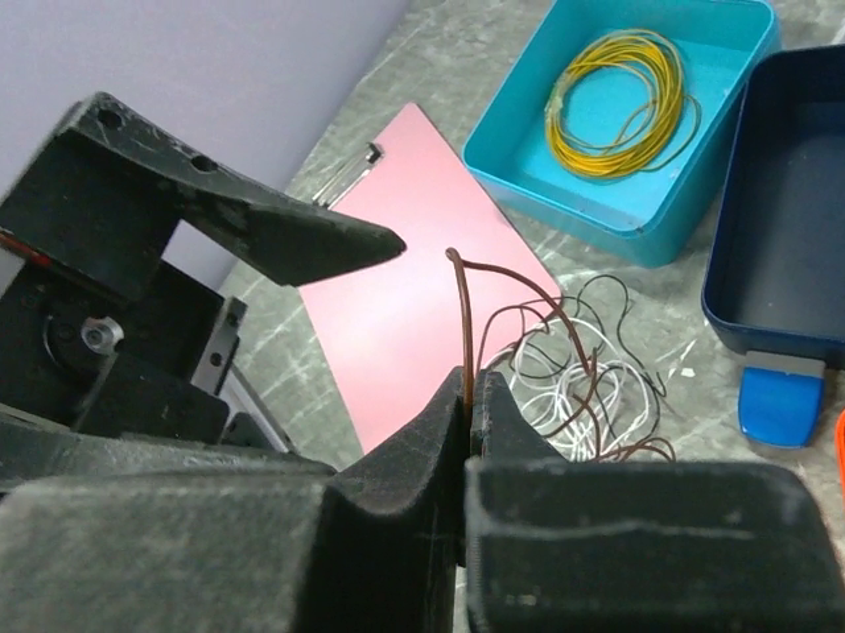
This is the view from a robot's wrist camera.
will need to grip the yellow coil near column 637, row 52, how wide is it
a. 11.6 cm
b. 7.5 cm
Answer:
a
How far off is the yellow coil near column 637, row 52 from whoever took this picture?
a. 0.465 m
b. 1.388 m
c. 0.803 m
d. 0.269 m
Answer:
a
